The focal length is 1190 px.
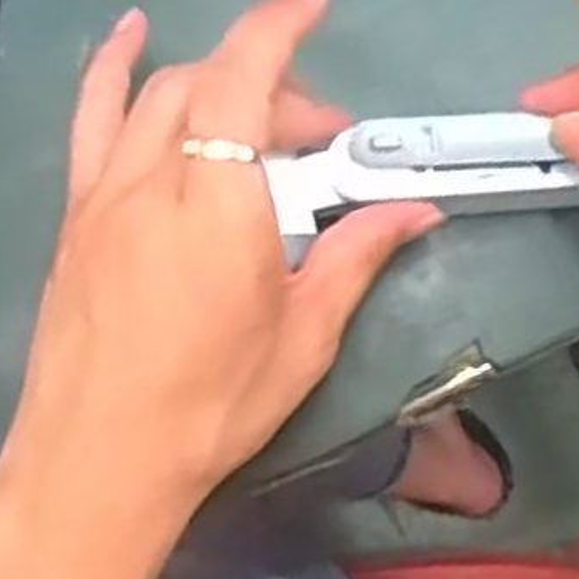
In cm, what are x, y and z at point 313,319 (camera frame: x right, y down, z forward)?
(0.7, 0.8, 34.4)

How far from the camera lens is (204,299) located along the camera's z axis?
1.031 feet

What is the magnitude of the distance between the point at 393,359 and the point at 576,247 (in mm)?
71

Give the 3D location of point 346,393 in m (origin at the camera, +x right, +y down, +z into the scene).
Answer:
(0.019, 0.034, 0.400)

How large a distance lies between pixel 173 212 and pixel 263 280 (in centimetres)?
3.0

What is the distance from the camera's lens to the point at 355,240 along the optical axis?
0.357 m

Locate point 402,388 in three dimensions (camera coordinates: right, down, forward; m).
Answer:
(0.037, 0.032, 0.400)

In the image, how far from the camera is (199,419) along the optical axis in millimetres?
323

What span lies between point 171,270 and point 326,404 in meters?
0.103

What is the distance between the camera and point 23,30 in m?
0.421

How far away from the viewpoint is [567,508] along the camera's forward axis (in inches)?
44.16

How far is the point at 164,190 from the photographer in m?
0.315

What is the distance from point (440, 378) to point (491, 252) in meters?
0.045

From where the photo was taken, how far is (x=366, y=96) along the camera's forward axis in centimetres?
43.1

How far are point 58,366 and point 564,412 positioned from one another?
84.2 centimetres

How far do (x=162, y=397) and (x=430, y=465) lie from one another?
66.9 centimetres

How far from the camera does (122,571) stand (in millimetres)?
323

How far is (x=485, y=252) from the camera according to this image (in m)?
0.400
